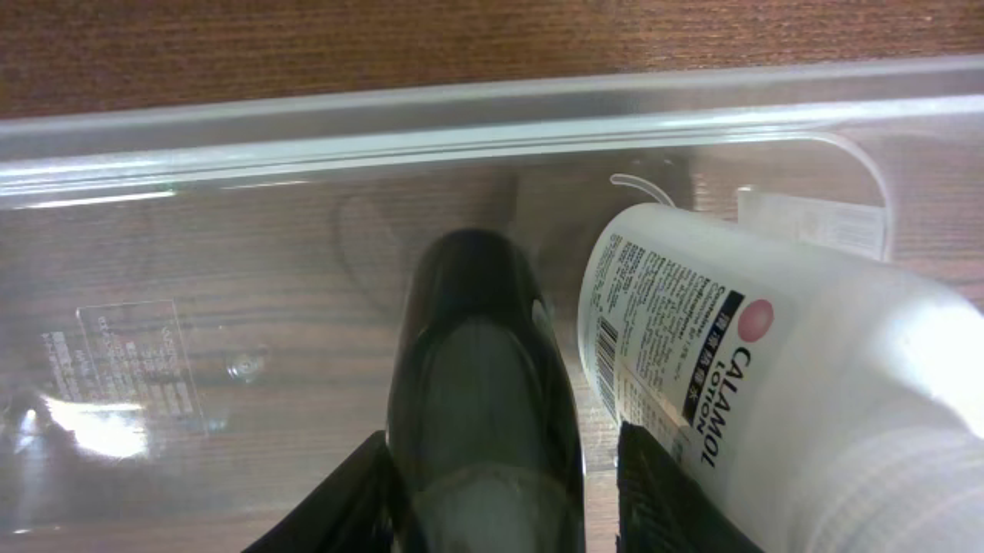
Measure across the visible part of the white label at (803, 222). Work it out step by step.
Physical size ≈ 5.0 cm
Endpoints: (738, 214), (885, 234)
Apparent size = √((885 − 738)² + (234 − 214)²) = 148 px
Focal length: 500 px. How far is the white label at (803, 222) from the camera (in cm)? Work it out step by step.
Depth = focal length × physical size / apparent size = 500 × 5.0 / 148 = 16.9 cm
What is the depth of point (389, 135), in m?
0.15
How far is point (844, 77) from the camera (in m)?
0.15
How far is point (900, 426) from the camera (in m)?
0.06
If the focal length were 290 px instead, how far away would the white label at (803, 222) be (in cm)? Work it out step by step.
Depth = focal length × physical size / apparent size = 290 × 5.0 / 148 = 9.8 cm
